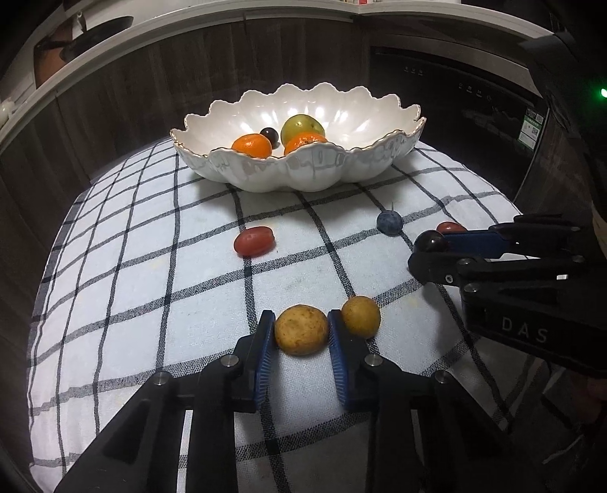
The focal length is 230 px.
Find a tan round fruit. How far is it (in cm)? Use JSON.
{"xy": [302, 327], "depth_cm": 10.5}
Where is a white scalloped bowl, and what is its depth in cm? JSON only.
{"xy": [370, 131], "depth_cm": 27.4}
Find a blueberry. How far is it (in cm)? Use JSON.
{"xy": [389, 220], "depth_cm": 16.6}
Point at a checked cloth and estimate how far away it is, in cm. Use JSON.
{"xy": [146, 286], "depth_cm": 15.0}
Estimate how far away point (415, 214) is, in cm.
18.3
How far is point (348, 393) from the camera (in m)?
0.065
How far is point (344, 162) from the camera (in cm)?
14.9
